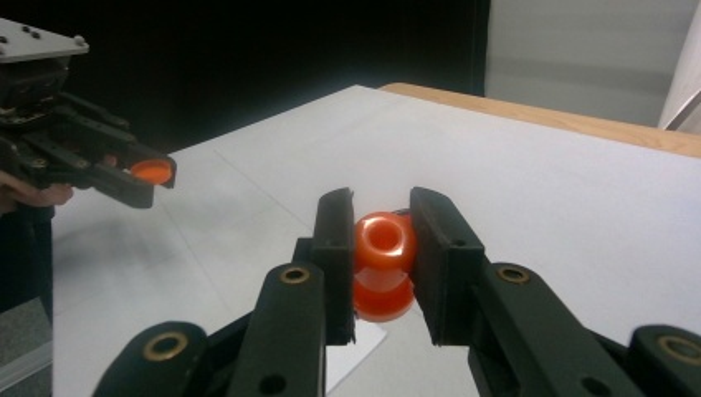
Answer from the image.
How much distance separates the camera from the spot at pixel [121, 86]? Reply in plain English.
The depth is 505 mm.
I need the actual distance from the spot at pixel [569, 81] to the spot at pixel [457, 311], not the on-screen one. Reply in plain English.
Just about 1741 mm.
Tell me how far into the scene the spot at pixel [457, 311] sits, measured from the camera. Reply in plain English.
That's 75 mm.
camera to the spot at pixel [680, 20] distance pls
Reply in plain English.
Roughly 1203 mm from the viewpoint.
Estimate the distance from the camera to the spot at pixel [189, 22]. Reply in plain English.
Close to 552 mm.
